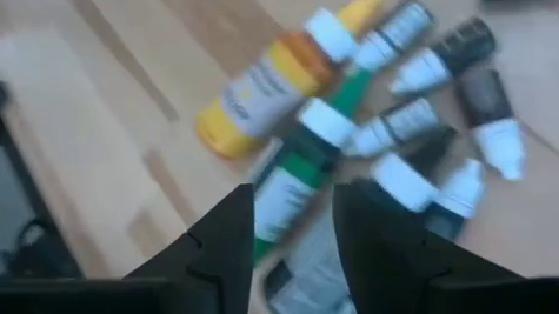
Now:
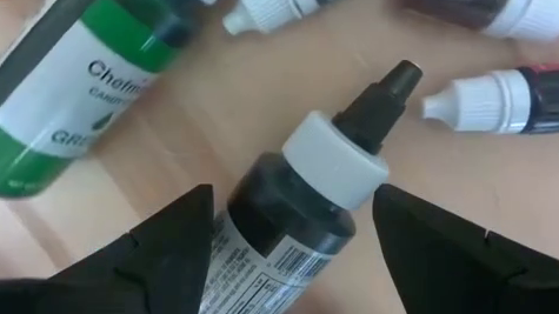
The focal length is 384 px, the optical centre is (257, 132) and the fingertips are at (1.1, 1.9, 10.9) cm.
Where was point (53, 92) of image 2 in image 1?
[269, 204]
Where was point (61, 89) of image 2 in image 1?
[272, 202]
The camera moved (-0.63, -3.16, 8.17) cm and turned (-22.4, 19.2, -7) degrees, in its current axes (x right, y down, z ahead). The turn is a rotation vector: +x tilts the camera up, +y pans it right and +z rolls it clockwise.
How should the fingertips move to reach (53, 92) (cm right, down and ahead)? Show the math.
In image 1: (269, 204)
Lens distortion: small
Corrected for the turn = (269, 204) rotated by (22.4, -19.2, 7) degrees = (135, 43)
Parallax in x = 135 − 53 = 82 px
Pixels from centre = 135 − 257 = -122 px
Depth = (focal length × move right − pixels from centre × move ahead) ÷ parallax = (384 × (-0.63) − (-122) × 8.17) ÷ 82 = (-241.92 − (-996.74)) ÷ 82 = 754.82 ÷ 82 = 9.2 cm
Right of the camera = (x − centre x) × depth ÷ focal length = (53 − 257) × 9.2 ÷ 384 = -4.9 cm
Down from the camera = (y − centre y) × depth ÷ focal length = (92 − 132) × 9.2 ÷ 384 = -1.0 cm
From the fingertips = (right, down, depth) − fingertips = (-4.9, -1.0, 9.2) − (1.1, 1.9, 10.9) = (-6.0, -2.9, -1.7) cm
Between the fingers? no
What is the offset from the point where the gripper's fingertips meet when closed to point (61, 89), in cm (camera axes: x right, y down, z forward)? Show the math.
In image 1: (272, 202)
Lens distortion: small
Corrected for the turn = (272, 202) rotated by (22.4, -19.2, 7) degrees = (138, 41)
Parallax in x = 138 − 61 = 77 px
Pixels from centre = 138 − 257 = -119 px
Depth = (focal length × move right − pixels from centre × move ahead) ÷ parallax = (384 × (-0.63) − (-119) × 8.17) ÷ 77 = (-241.92 − (-972.23)) ÷ 77 = 730.31 ÷ 77 = 9.5 cm
Right of the camera = (x − centre x) × depth ÷ focal length = (61 − 257) × 9.5 ÷ 384 = -4.8 cm
Down from the camera = (y − centre y) × depth ÷ focal length = (89 − 132) × 9.5 ÷ 384 = -1.1 cm
From the fingertips = (right, down, depth) − fingertips = (-4.8, -1.1, 9.5) − (1.1, 1.9, 10.9) = (-5.9, -3.0, -1.4) cm
Between the fingers? no
